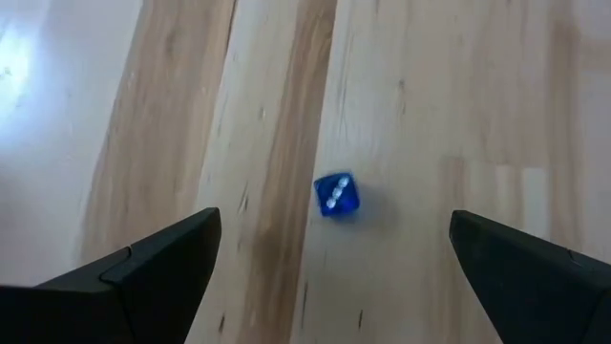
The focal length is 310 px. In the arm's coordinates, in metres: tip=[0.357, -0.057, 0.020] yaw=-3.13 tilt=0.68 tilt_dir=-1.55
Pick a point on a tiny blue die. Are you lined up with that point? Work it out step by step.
Tiny blue die: at (336, 195)
Where the gripper would land if it went straight down: (334, 231)
Error right in the image ≈ 0.000 m
Error up in the image ≈ 0.011 m
Image right, in the arm's axes = (cos(yaw), sin(yaw)) = (cos(-3.13), sin(-3.13)) = (-1.000, -0.012)
Image up, in the arm's axes = (-sin(yaw), cos(yaw)) = (0.012, -1.000)
Move = error right · image right + error up · image up = 0.000 · (-1.000, -0.012) + 0.011 · (0.012, -1.000) = (0.000, -0.011) m
Goal = tip + move = (0.357, -0.057) + (0.000, -0.011) = (0.357, -0.068) m
Length of the move = √(0.000² + (-0.011)²) = 0.011 m
Lined up (within 0.02 m)? 0.011 < 0.02, so yes
